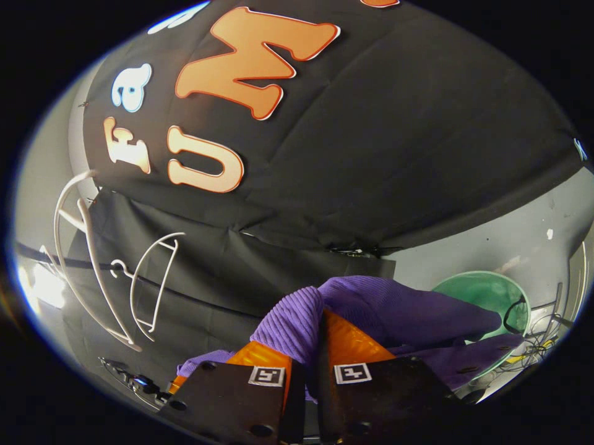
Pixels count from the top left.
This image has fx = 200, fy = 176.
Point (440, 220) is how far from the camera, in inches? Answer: 33.4in.
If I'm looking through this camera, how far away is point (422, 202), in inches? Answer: 29.1in.
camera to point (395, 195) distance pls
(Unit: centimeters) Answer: 72.1cm.
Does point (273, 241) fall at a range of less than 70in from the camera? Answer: Yes.
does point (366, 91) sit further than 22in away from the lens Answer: No.
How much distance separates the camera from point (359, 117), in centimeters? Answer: 44.7cm.
